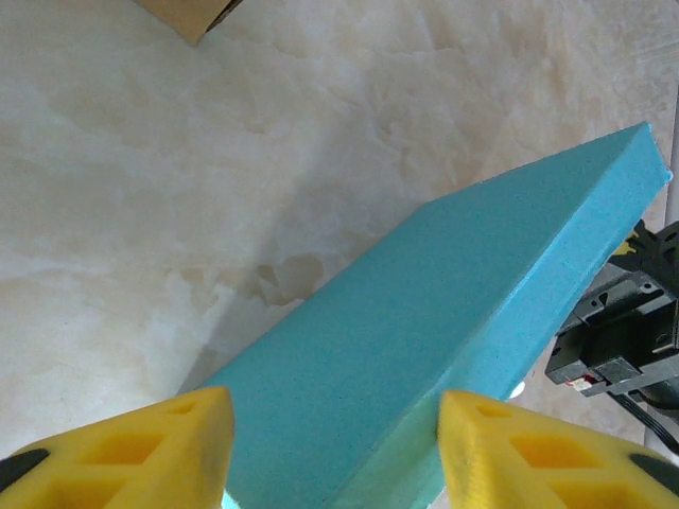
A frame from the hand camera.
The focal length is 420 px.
Prompt: need distance the surface at x=455, y=349 to the surface at x=44, y=273
[cm] Round it. Leave out the unit.
Response: 15

Prompt: need distance the surface at x=28, y=152 to the surface at x=545, y=372
[cm] Round it. Leave out the unit.
Response: 26

Prompt: need distance the surface at x=360, y=230 to the surface at x=171, y=273
[cm] Round it. Leave out the unit.
Response: 11

Prompt: Give the range difference of the surface at x=360, y=230 relative to the surface at x=28, y=152. [cm] Round it. Leave out the unit.
Response: 9

Prompt: Is the surface at x=564, y=125 farther from the camera than the surface at x=44, y=273, or is it the other way around?
Response: surface at x=564, y=125

